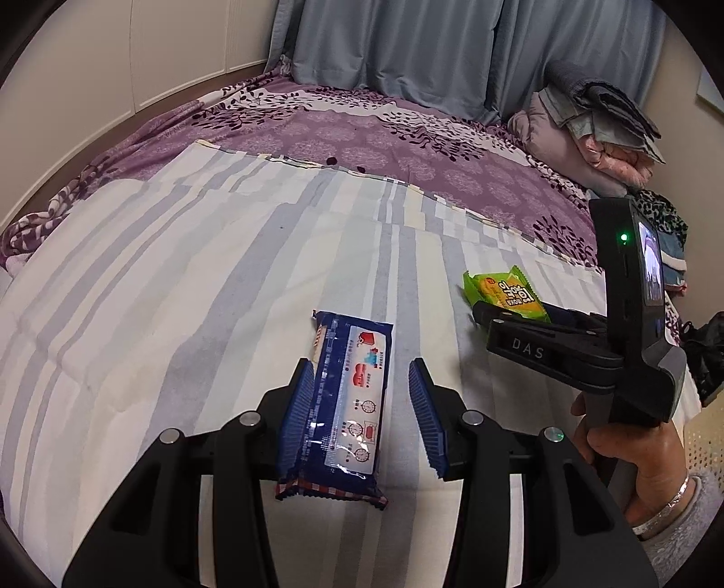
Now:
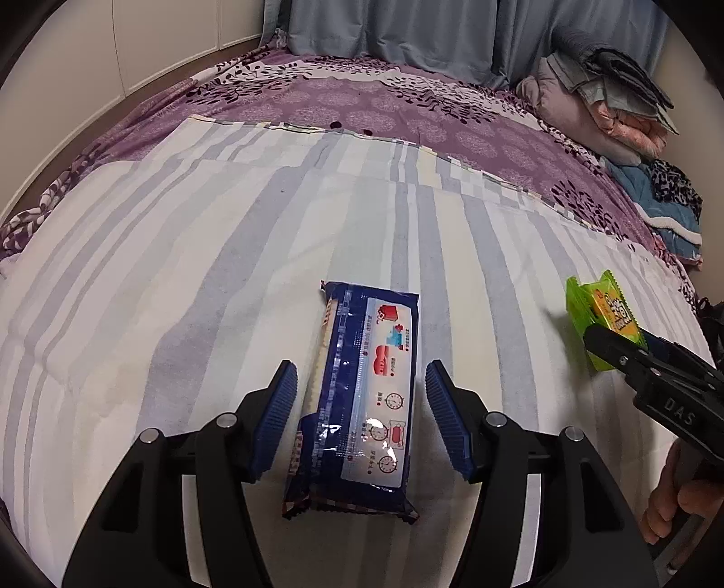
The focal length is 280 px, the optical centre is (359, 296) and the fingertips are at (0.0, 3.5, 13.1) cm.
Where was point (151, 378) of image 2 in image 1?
[167, 380]
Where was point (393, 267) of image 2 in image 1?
[374, 300]
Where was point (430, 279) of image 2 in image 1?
[405, 311]
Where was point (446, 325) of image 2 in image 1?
[417, 349]
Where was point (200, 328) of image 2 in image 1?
[212, 341]
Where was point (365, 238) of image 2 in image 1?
[352, 274]
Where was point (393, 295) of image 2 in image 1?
[372, 324]
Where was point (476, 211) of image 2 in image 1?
[453, 251]
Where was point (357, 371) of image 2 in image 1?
[339, 382]
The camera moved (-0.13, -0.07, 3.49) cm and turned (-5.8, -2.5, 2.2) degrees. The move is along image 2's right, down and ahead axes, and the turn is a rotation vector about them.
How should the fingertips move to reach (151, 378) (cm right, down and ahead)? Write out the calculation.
Match in image 1: (167, 380)
Lens distortion: too large to triangulate
Estimated depth ~ 11.3 cm
Right of the camera ~ -11.0 cm
Down from the camera ~ 4.3 cm
Offset = (right, down, depth) - fingertips = (-11.0, 4.3, 11.3) - (0.0, 3.5, 13.1) = (-11.0, 0.8, -1.8) cm
If I closed now, would that point be between the fingertips? no
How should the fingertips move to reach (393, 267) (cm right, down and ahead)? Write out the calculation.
Match in image 1: (374, 300)
Lens distortion: small
Corrected for the turn = (374, 300) rotated by (5.8, 2.5, -2.2) degrees = (386, 271)
Disparity in x = 386 - 393 = -7 px, too small to triangulate
Estimated depth ~ 18.5 cm
Right of the camera = (x - centre x) * depth / focal length = (393 - 359) * 18.5 / 280 = 2.2 cm
Down from the camera = (y - centre y) * depth / focal length = (267 - 296) * 18.5 / 280 = -1.9 cm
Offset = (right, down, depth) - fingertips = (2.2, -1.9, 18.5) - (0.0, 3.5, 13.1) = (2.2, -5.4, 5.4) cm
If I closed now, would that point be between the fingertips? no
